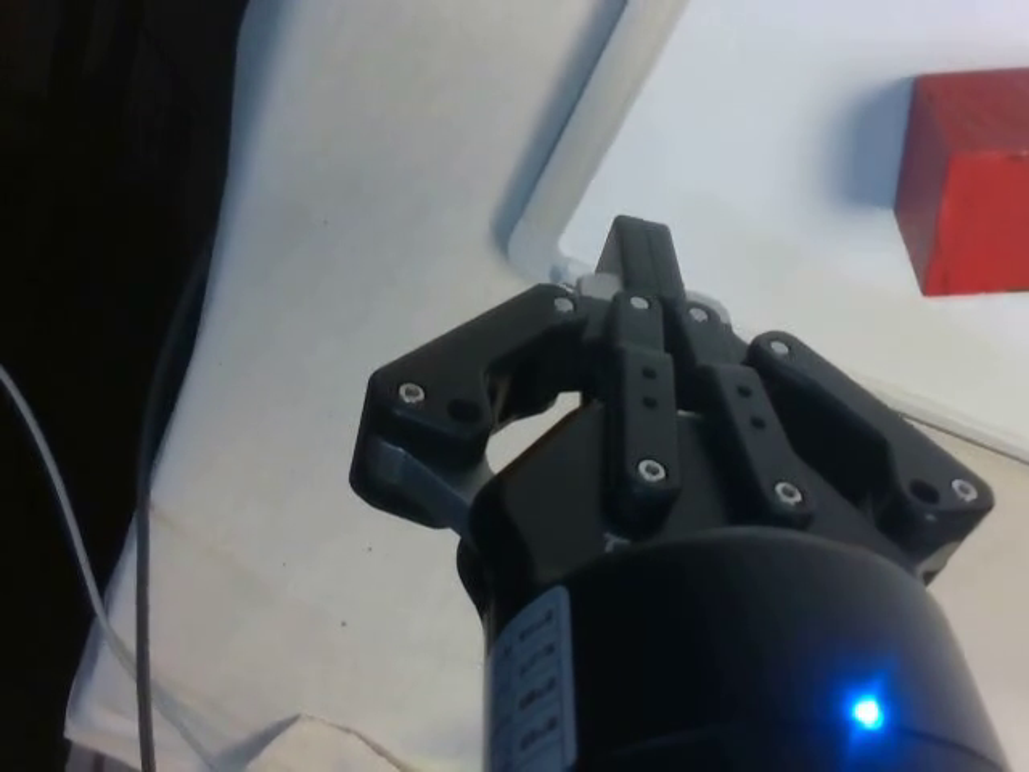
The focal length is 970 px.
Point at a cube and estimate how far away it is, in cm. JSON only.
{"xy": [968, 184], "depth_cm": 27.5}
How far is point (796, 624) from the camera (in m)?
0.110
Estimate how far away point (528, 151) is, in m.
0.344
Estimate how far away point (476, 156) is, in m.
0.347
